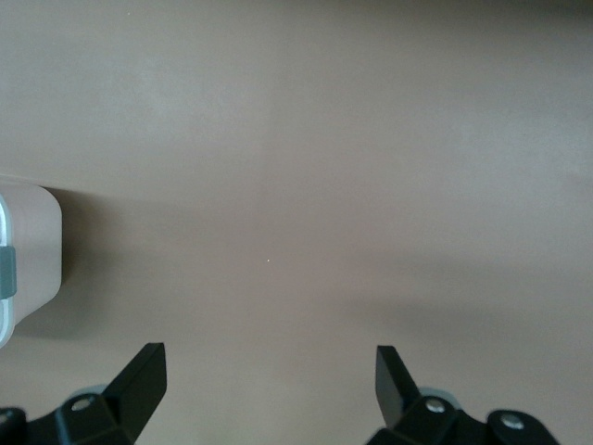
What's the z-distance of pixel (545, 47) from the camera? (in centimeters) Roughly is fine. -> approximately 51 cm
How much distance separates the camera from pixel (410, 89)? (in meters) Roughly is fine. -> approximately 0.52 m
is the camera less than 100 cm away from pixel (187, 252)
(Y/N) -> Y
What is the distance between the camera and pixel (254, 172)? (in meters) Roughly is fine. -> approximately 0.55 m
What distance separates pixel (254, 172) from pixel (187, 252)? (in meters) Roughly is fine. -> approximately 0.17 m
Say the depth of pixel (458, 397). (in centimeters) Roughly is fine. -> approximately 60 cm
